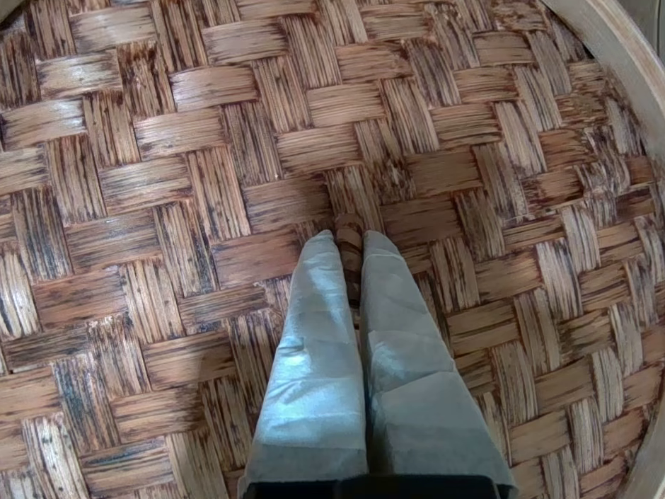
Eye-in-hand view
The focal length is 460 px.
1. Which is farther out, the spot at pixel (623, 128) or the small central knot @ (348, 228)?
Probably the spot at pixel (623, 128).
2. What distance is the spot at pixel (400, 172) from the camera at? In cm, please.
The depth is 14.7cm.
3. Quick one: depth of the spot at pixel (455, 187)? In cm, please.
Depth: 15.1cm.
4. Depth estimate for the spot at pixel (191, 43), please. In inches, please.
Its depth is about 5.3in.
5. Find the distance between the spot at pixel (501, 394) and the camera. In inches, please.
Approximately 6.0in.
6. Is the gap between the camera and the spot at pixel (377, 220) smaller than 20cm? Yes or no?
Yes.
